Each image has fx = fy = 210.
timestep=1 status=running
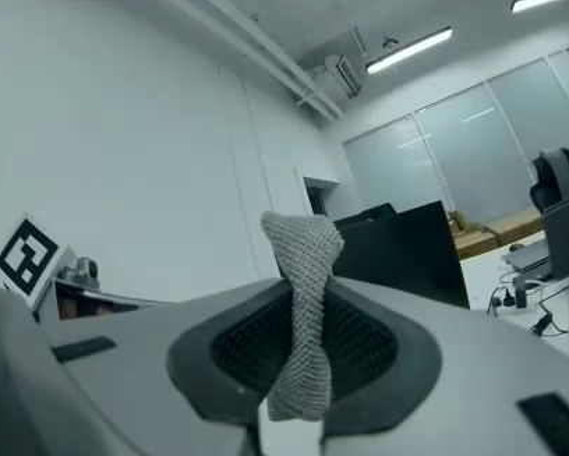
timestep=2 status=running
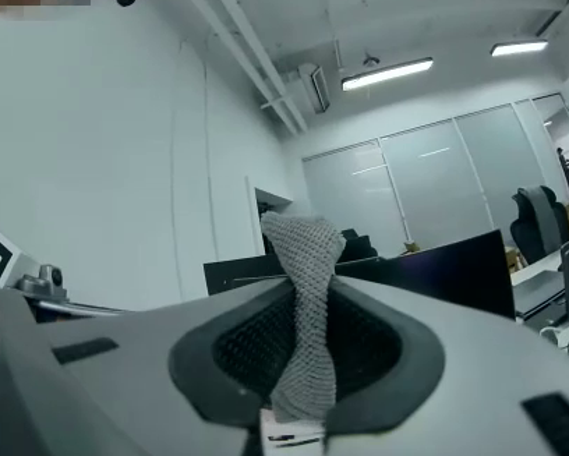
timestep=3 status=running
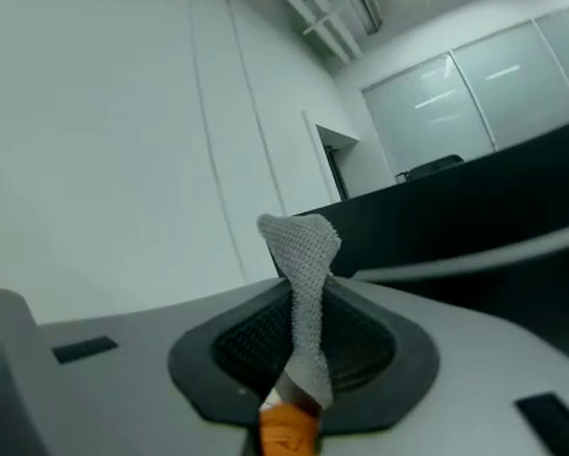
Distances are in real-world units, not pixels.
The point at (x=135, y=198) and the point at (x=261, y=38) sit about 5 ft from each other.
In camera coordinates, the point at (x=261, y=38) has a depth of 4 ft.
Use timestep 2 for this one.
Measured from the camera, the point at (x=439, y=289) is 1 ft away.
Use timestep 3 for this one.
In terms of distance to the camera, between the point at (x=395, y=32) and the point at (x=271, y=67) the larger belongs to the point at (x=395, y=32).
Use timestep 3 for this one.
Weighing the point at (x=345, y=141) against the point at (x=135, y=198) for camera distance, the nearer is the point at (x=135, y=198).
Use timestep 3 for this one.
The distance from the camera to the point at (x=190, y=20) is 2 ft.
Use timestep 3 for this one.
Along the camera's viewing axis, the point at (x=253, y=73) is 3 ft out.
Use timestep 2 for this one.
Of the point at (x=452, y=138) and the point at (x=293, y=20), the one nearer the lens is the point at (x=293, y=20).
